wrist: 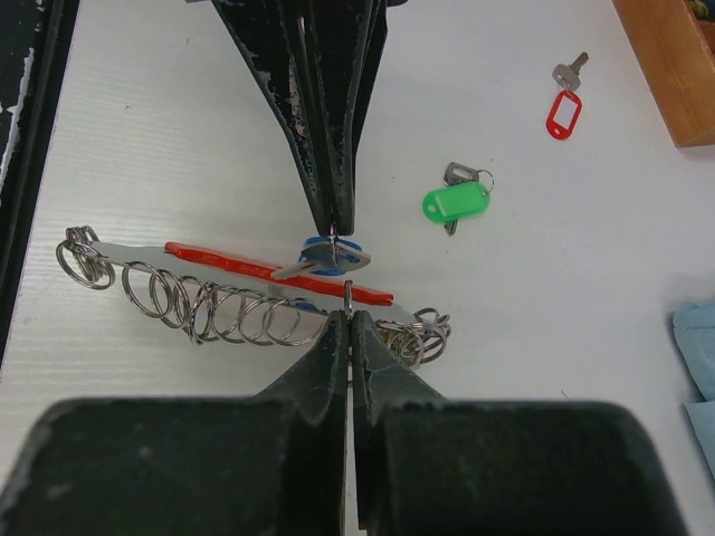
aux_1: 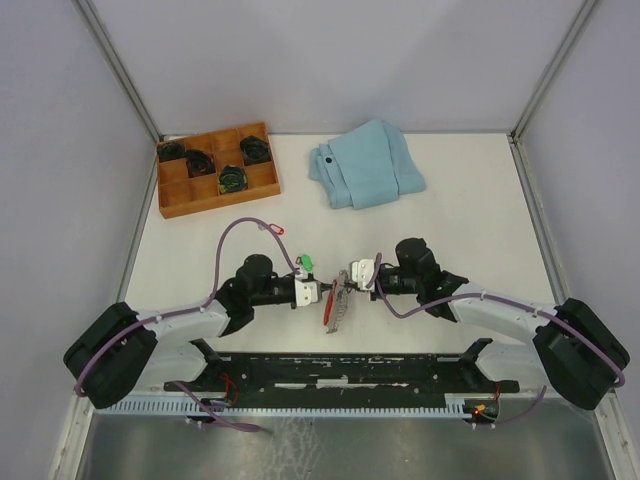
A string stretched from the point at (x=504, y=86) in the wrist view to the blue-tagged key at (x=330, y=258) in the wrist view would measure 25.2 cm.
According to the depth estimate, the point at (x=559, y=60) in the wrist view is 35.8 cm from the camera.
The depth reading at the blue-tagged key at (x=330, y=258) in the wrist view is 15.6 cm.
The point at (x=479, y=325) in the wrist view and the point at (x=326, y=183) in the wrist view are 17.2 cm apart.
